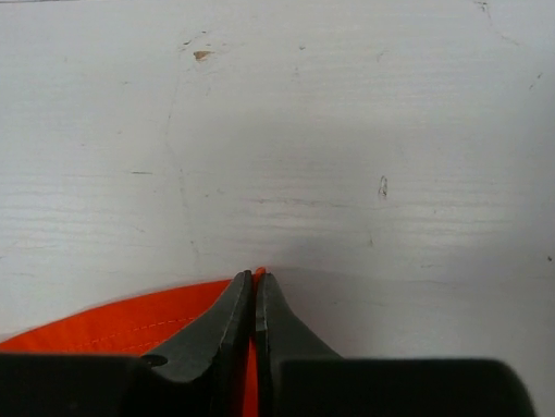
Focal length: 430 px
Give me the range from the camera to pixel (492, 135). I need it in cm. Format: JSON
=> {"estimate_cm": 14.1}
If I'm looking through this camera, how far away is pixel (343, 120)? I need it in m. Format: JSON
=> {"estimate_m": 0.148}
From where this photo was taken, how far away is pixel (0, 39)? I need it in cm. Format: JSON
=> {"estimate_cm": 17.0}
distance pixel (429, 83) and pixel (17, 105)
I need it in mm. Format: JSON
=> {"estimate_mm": 155}
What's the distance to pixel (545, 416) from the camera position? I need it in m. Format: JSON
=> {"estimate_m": 0.135}
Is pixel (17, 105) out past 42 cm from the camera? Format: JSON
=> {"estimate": false}
